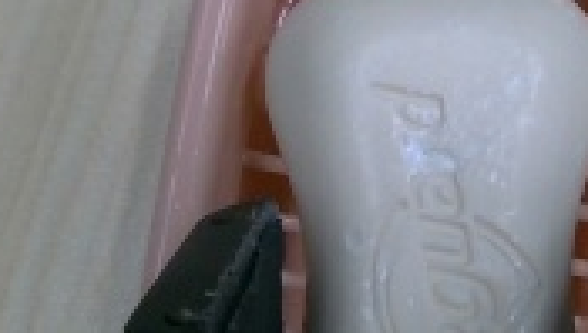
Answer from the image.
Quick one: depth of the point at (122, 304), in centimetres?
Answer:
About 14.7cm
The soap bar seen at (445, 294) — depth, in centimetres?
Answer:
About 9.3cm
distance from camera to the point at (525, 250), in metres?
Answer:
About 0.094m
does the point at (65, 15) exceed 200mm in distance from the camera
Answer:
No
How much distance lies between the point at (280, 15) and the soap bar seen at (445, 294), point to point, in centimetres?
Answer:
About 5.7cm
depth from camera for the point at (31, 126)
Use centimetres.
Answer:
About 15.3cm
